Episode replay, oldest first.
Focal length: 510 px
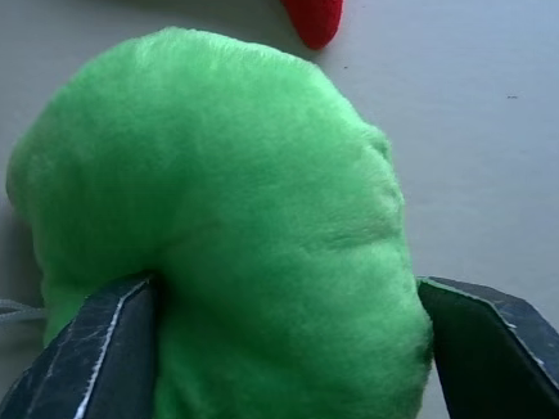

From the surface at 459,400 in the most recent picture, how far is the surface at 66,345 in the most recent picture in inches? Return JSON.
{"result_in": 2.5}
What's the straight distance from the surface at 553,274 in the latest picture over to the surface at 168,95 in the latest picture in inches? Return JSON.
{"result_in": 4.2}
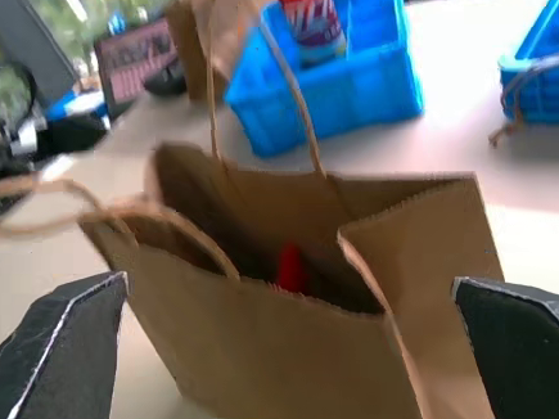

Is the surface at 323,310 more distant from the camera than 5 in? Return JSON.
{"result": true}
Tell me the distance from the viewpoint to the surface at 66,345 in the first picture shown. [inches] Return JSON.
{"result_in": 2.6}
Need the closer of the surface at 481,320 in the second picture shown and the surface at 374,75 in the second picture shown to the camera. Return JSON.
{"result": "surface at 481,320 in the second picture shown"}
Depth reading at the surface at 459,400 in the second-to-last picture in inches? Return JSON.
{"result_in": 3.3}
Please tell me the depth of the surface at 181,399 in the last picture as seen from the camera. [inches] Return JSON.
{"result_in": 12.9}
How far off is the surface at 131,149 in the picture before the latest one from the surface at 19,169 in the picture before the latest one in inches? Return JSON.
{"result_in": 1.3}
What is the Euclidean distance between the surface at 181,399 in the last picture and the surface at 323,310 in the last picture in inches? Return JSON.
{"result_in": 7.9}
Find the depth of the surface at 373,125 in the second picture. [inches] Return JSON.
{"result_in": 20.2}
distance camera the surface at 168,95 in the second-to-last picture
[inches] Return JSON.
{"result_in": 3.6}
